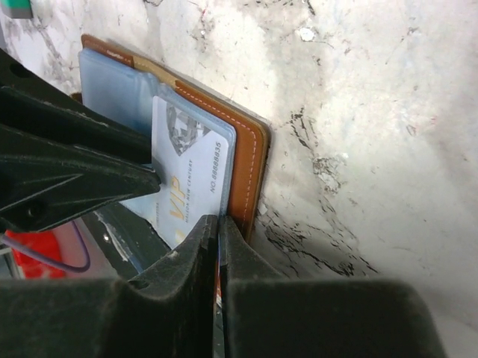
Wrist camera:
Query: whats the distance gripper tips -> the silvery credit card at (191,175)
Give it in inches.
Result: About 1 inch.
